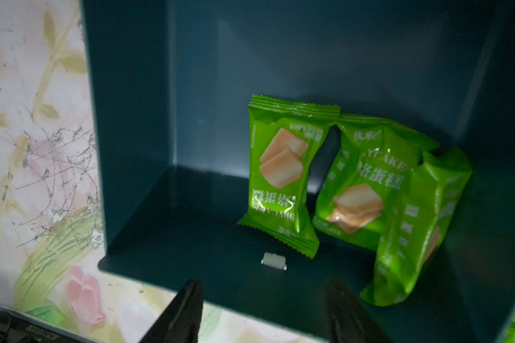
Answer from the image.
<question>In the left-right direction, how far is the cookies at (281, 174) from the fingers? A rough figure will do.</question>
<answer>Right 11 mm</answer>
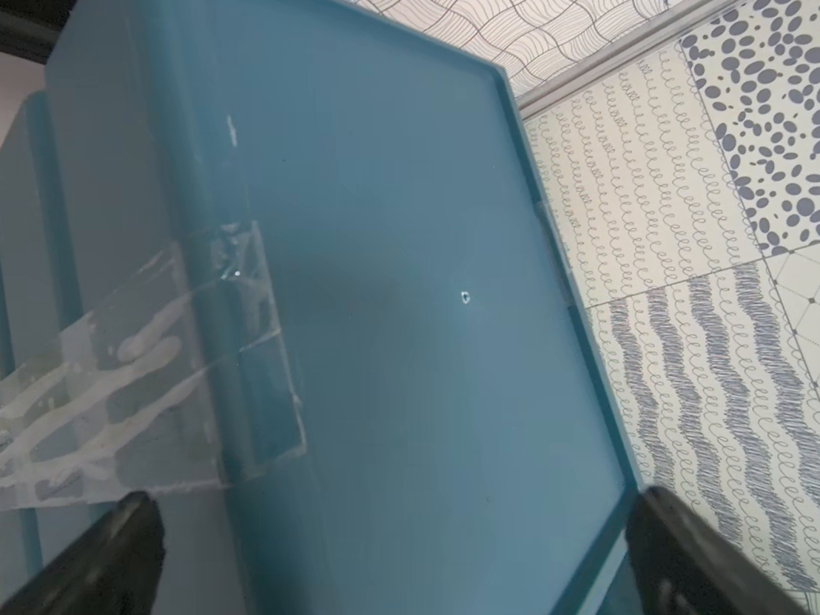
<question>In the left-right direction, how far is the teal housing at (390, 264) from the fingers? A rough figure will do.</question>
<answer>Left 2 mm</answer>
